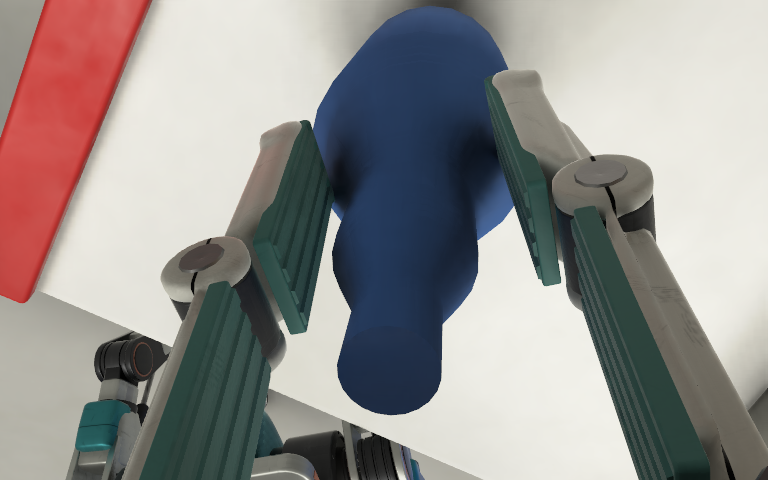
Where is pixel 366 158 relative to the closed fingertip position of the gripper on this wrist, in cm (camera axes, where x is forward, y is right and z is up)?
(0.1, -1.0, 0.3)

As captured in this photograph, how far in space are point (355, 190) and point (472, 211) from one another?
0.027m

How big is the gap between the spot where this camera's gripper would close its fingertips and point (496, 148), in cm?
2.9

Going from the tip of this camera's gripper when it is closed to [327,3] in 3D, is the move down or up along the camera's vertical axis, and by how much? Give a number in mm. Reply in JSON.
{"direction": "up", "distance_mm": 90}

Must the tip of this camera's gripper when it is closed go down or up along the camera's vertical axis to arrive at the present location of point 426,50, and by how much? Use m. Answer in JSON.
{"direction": "up", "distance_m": 0.037}

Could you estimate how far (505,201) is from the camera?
7.92 inches

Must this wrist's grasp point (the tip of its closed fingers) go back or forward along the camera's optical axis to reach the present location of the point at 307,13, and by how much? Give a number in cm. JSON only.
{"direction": "forward", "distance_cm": 15.2}

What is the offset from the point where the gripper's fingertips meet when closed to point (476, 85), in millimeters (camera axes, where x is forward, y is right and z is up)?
(23, 20, 26)

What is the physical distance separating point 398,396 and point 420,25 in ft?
0.527

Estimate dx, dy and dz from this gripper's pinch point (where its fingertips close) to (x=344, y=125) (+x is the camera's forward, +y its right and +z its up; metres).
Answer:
(0.020, -0.016, 0.014)

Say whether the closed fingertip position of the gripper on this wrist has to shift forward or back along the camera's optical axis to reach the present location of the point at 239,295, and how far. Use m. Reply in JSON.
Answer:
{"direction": "back", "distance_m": 0.040}

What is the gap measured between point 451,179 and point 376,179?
17 millimetres

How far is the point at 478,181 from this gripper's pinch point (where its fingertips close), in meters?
0.018

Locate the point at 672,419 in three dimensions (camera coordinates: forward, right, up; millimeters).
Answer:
(78, 32, -20)

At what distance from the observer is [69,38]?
321mm

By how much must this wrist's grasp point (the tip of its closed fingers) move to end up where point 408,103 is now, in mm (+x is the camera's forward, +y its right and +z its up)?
(10, 1, 18)

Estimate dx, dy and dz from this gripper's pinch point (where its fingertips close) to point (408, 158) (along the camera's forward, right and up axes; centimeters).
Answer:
(-1.0, 0.0, 0.2)

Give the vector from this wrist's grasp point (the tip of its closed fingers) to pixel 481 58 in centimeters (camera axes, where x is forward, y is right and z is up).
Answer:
(3.4, 2.3, 3.6)

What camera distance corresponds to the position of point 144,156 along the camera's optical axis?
1.192 feet

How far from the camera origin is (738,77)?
336mm
